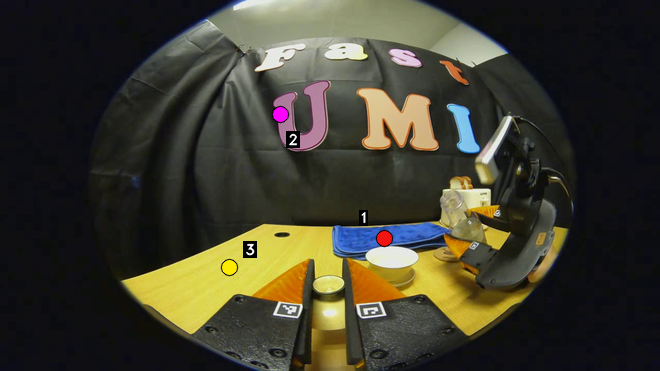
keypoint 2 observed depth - 61.3 cm.
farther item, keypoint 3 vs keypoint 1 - Keypoint 1.
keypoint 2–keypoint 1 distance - 65.1 cm.
